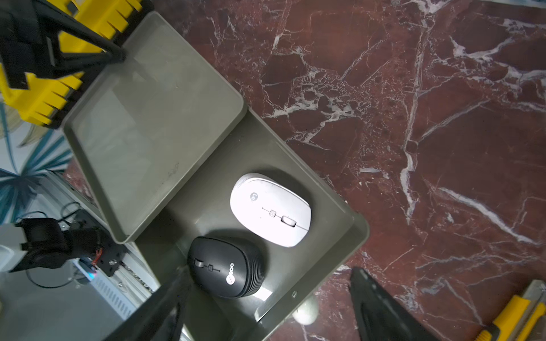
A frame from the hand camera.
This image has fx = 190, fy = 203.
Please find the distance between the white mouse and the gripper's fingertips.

About 11 cm.

